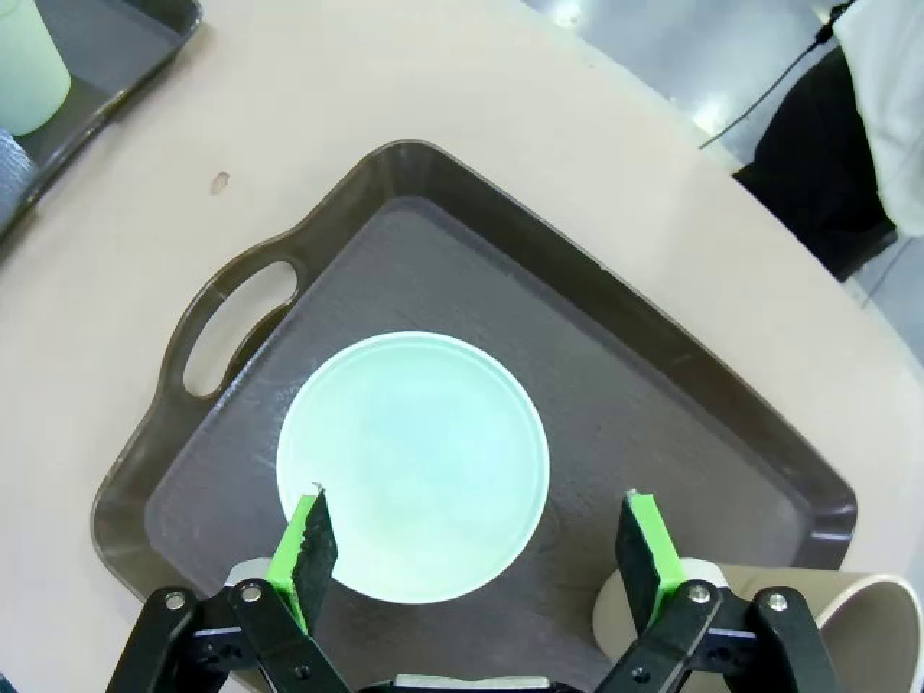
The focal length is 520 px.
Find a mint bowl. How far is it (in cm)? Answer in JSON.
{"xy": [415, 484], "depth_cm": 21.6}
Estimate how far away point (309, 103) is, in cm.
29.2
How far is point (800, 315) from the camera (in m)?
0.318
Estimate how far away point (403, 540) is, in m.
0.208
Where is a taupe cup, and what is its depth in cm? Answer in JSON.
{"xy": [874, 635], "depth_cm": 13.6}
